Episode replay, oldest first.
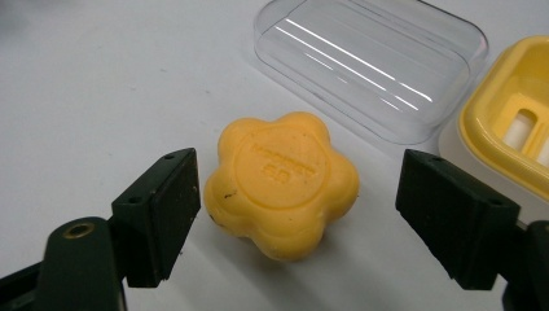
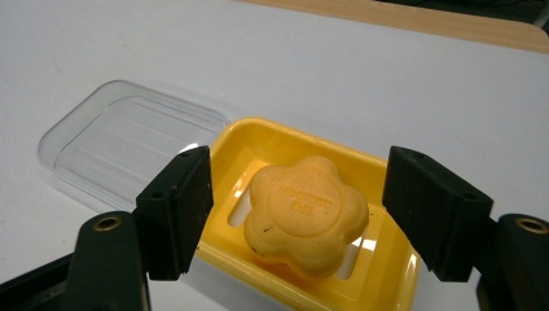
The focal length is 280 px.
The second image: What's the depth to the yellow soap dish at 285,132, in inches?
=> 7.1 in, roughly.
